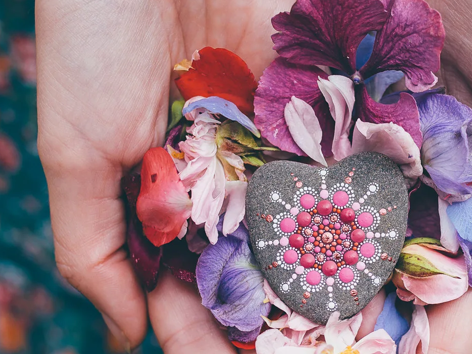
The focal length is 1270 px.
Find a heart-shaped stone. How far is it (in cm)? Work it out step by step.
Location: (327, 231)
Opposite edges: (272, 288), (392, 162)
Size in the image = sqrt((392 - 272)^2 + (288 - 162)^2) = 174 px
Physical size ≈ 5.6 cm
Depth = focal length * physical size / size in the image = 1270 * 5.6 / 174 = 40.9 cm
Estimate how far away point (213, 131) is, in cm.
40.0
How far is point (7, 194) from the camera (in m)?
0.434
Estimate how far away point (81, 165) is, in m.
0.373
